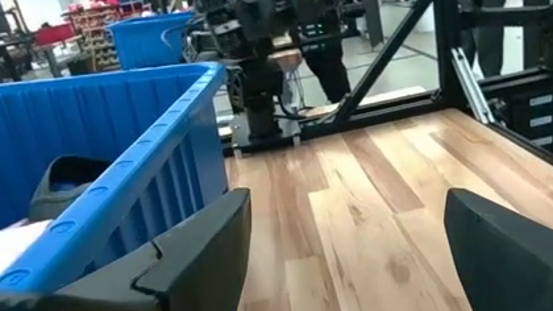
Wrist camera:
(1) I'd like the distance from the camera to the point at (88, 194). A rough figure will do.
Solution: Approx. 0.22 m.
(2) From where the camera is, is the point at (175, 145) the more distant one compared to the point at (9, 161)?
Solution: No.
(3) What's the depth to the point at (219, 182)? A rough figure will do.
Solution: Approx. 0.49 m.
(4) Okay, the point at (236, 206) versus the point at (0, 240): which one's closer to the camera?
Solution: The point at (236, 206).
(5) Compute the depth of the point at (263, 29) in camera coordinates. A rough figure will do.
Solution: Approx. 0.59 m.
(6) For the log: distance between the point at (236, 206) and the point at (9, 161)? A rough figure will do.
Solution: Approx. 0.59 m.
(7) Between the point at (219, 182) and the point at (0, 240), what's the distance? A rough figure will do.
Solution: Approx. 0.20 m.
